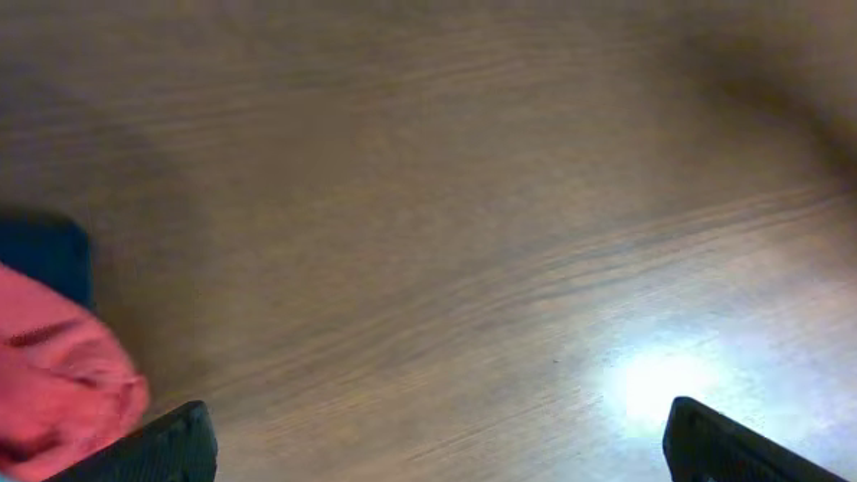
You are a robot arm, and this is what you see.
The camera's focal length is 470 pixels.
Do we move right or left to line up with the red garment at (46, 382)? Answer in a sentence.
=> With the gripper as reference, the red garment at (46, 382) sits to the left.
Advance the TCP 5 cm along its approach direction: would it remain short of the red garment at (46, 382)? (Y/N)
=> Y
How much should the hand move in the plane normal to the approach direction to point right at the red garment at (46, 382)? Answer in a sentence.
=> Aligning the claw with the red garment at (46, 382) in the gripper's frame takes 17.6 cm left and 6.7 cm down.
